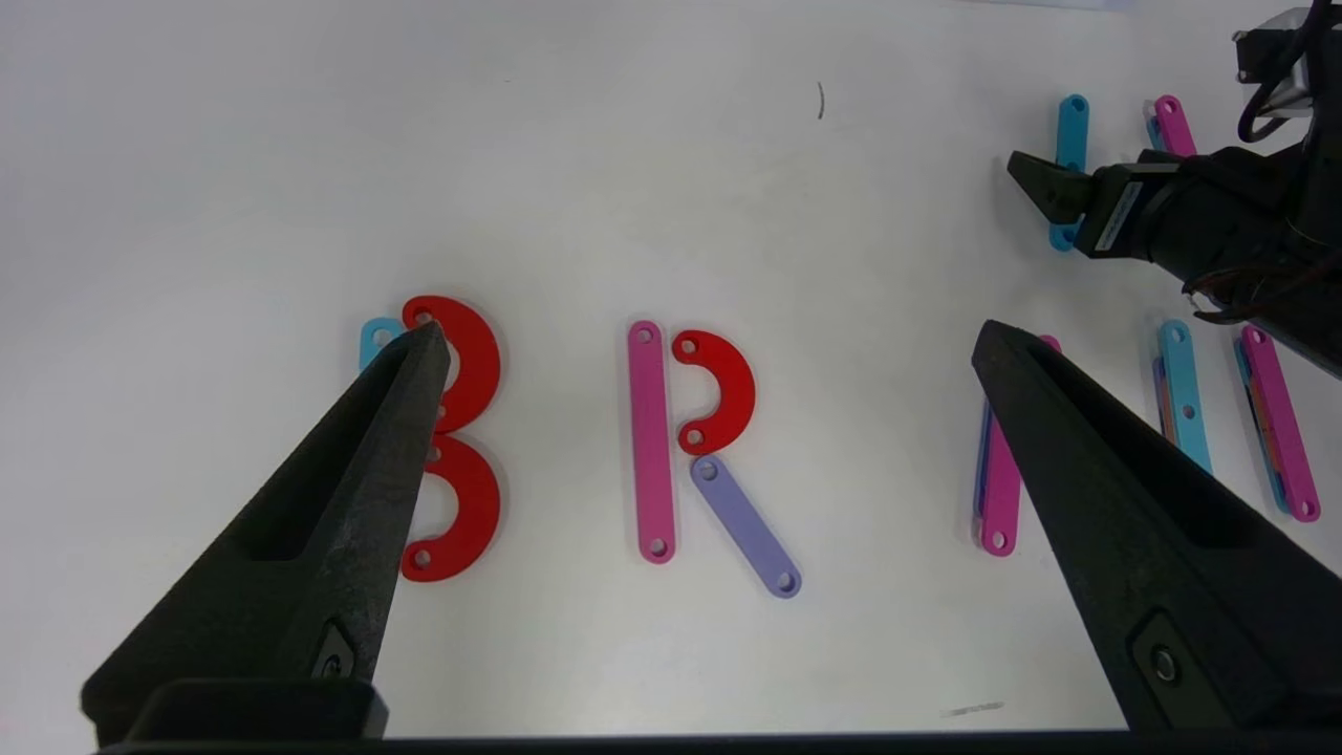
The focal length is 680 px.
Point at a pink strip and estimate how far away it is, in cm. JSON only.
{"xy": [654, 494], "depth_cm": 35.4}
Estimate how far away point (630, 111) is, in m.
0.408
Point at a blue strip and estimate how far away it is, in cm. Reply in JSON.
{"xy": [1074, 108], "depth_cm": 47.0}
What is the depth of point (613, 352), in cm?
37.2
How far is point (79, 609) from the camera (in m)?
0.301
